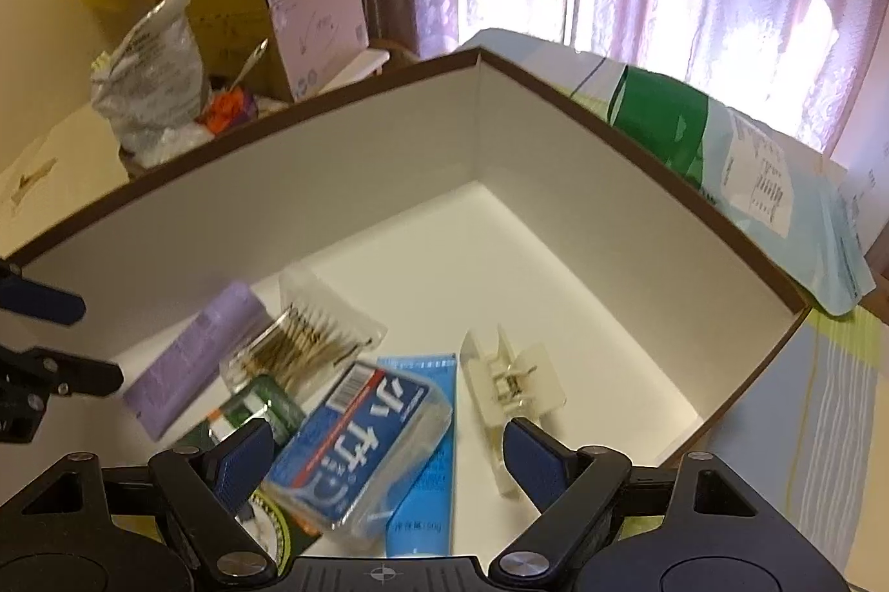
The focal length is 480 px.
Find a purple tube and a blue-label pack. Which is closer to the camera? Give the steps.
Purple tube: at (191, 361), depth ≈ 27.8 cm
Blue-label pack: at (365, 457), depth ≈ 20.4 cm
Comparison: 20.4 < 27.8
Closer to the camera: blue-label pack
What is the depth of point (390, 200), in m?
0.34
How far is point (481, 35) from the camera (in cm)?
52.2
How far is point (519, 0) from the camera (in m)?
1.19
